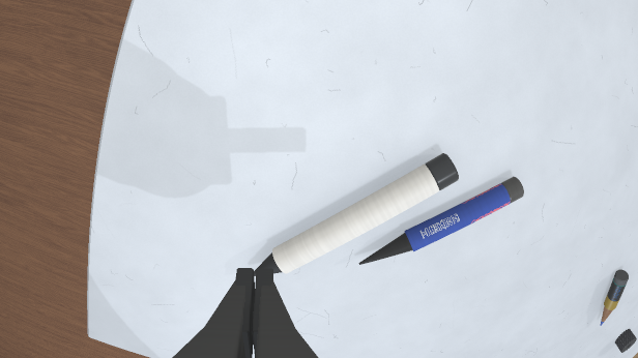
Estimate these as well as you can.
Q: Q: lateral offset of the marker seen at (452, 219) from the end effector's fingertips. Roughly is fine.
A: right by 11 centimetres
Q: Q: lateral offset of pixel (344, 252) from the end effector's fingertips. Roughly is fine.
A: right by 5 centimetres
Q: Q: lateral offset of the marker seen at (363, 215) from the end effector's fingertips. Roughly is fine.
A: right by 5 centimetres
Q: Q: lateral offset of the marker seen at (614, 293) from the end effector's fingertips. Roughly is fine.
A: right by 36 centimetres
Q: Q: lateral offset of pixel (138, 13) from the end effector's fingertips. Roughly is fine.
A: left by 6 centimetres
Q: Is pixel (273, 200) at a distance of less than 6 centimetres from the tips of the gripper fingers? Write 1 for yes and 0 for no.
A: 0
